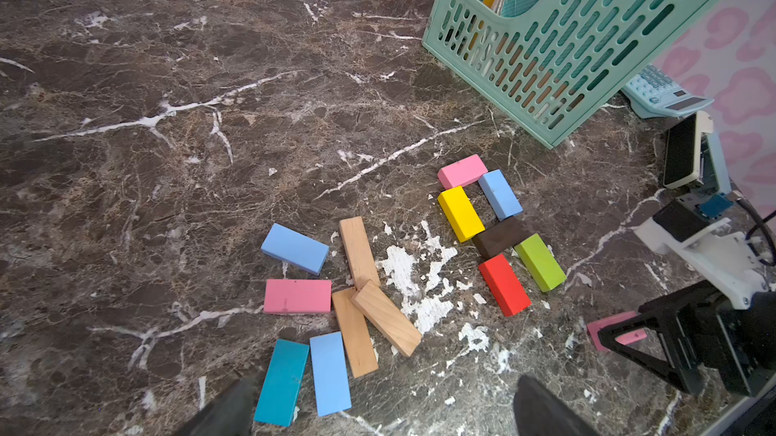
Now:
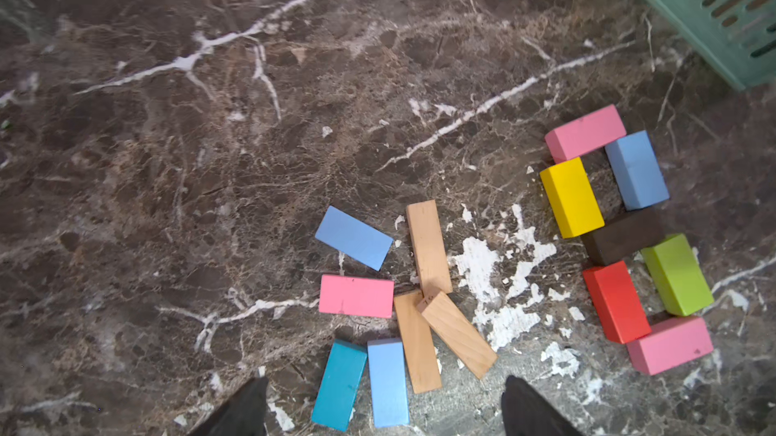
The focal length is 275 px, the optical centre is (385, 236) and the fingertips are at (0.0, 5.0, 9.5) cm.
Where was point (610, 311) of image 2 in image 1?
[501, 291]
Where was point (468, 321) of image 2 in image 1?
[396, 307]
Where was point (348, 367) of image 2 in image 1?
[291, 358]
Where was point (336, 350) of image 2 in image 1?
[279, 346]
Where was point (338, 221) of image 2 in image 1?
[281, 233]
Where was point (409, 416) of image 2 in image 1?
[350, 400]
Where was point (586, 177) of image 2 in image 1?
[468, 200]
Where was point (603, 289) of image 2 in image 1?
[493, 275]
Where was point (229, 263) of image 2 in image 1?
[175, 279]
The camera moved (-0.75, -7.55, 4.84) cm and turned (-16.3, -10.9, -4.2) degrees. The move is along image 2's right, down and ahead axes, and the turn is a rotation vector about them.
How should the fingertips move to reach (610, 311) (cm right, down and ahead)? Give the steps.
In image 1: (501, 291)
Lens distortion: small
Without the rotation = (501, 291) rotated by (16.3, 10.9, 4.2) degrees = (564, 224)
Shift in y = 224 - 311 = -87 px
Pixels from centre = 224 - 236 = -12 px
Depth = (focal length * move down - pixels from centre * move ahead) / shift = (275 * (-7.55) - (-12) * 4.84) / (-87) = (-2076.25 - (-58.08)) / (-87) = -2018.17 / (-87) = 23.2 cm
Right of the camera ≈ 19.1 cm
Down from the camera ≈ 6.0 cm
Offset = (right, down, depth) - fingertips = (19.1, 6.0, 23.2) - (0.0, 5.0, 9.5) = (19.1, 1.0, 13.7) cm
Would the fingertips close on that exact spot? no
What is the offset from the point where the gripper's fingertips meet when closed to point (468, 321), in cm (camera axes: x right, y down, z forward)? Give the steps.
In image 1: (396, 307)
Lens distortion: small
Without the rotation = (396, 307) rotated by (16.3, 10.9, 4.2) degrees = (446, 230)
Shift in y = 230 - 321 = -91 px
Pixels from centre = 230 - 236 = -6 px
Depth = (focal length * move down - pixels from centre * move ahead) / shift = (275 * (-7.55) - (-6) * 4.84) / (-91) = (-2076.25 - (-29.04)) / (-91) = -2047.21 / (-91) = 22.5 cm
Right of the camera ≈ 6.8 cm
Down from the camera ≈ 6.6 cm
Offset = (right, down, depth) - fingertips = (6.8, 6.6, 22.5) - (0.0, 5.0, 9.5) = (6.8, 1.6, 13.0) cm
Would the fingertips close on that exact spot? no
